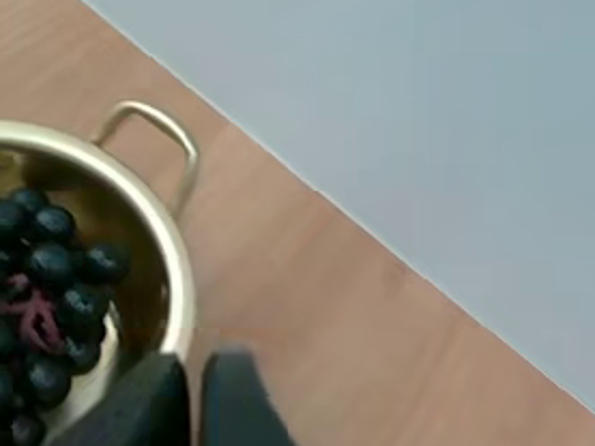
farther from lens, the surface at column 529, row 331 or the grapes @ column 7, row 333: the surface at column 529, row 331
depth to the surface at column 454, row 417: 48.4 cm
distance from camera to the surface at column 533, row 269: 45.7 cm
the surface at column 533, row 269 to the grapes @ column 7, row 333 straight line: 27.2 cm
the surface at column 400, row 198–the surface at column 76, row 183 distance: 18.8 cm
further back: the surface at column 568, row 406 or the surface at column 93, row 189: the surface at column 568, row 406
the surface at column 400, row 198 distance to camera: 48.0 cm
